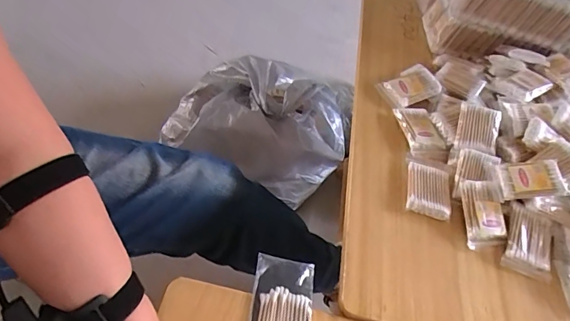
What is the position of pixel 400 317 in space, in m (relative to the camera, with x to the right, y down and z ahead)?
(0.125, 0.170, 0.466)

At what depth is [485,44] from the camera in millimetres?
794

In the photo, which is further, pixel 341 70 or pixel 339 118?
pixel 341 70

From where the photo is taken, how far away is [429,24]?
84.8 cm

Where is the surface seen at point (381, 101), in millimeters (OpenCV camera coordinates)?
(156, -95, 695)

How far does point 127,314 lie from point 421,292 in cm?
30.9

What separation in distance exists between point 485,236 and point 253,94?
0.654 m

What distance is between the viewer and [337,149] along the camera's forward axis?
3.918 feet

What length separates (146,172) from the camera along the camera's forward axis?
0.549m

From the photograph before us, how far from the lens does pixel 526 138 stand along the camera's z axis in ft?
2.051

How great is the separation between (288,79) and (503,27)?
0.521 metres

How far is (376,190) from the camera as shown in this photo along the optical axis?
23.16 inches

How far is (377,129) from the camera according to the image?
66.6cm

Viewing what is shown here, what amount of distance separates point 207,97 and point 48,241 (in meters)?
0.877

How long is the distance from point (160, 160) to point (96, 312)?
26.8cm

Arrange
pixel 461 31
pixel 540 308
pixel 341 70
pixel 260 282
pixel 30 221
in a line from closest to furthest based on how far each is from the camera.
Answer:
pixel 30 221
pixel 260 282
pixel 540 308
pixel 461 31
pixel 341 70

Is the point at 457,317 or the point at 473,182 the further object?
the point at 473,182

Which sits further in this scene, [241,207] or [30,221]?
[241,207]

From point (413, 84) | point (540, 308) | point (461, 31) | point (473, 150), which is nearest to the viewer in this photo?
point (540, 308)

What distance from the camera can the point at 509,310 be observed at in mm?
510

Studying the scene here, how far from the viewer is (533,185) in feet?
1.816

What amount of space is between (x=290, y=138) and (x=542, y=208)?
549mm

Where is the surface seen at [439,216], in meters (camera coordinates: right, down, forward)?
(0.201, 0.073, 0.560)
